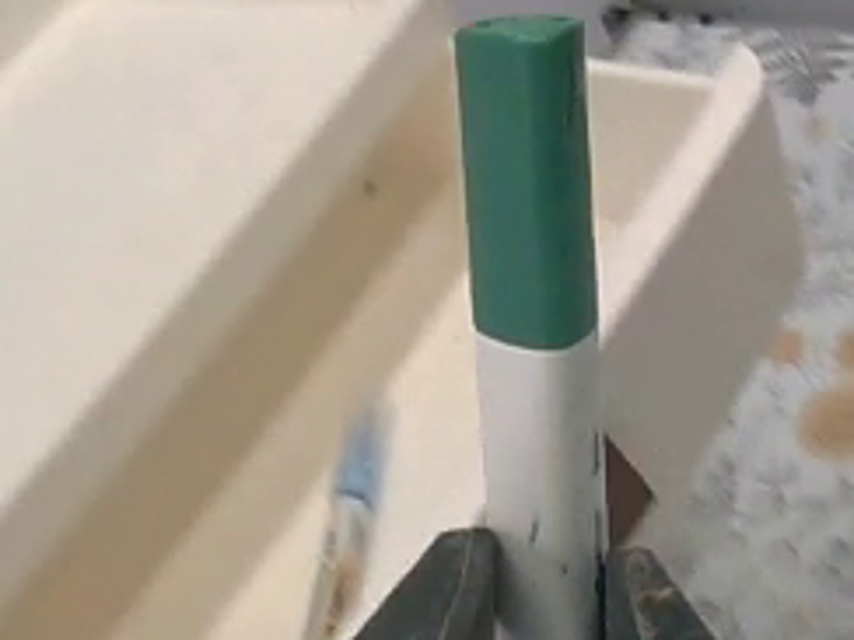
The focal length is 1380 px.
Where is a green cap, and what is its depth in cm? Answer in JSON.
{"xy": [523, 68], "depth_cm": 11.8}
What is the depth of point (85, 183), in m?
0.441
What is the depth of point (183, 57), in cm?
47.1
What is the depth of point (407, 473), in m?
0.428
